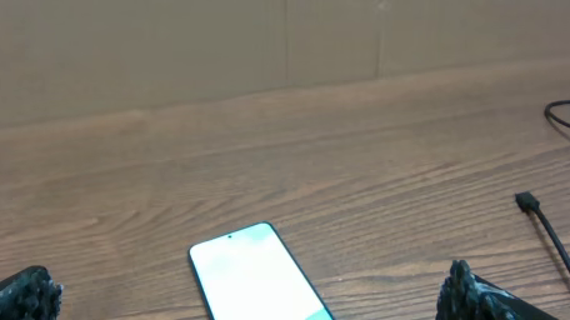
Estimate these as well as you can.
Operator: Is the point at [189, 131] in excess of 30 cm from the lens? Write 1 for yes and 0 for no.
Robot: 1
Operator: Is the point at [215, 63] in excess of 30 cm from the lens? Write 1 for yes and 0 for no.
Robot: 1
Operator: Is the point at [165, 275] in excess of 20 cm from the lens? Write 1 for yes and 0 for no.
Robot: 1
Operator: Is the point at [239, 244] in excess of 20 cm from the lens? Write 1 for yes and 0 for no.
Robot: 1
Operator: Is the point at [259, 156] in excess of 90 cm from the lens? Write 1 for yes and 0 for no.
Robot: 0
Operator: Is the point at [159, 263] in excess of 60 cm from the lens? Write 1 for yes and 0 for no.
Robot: 0
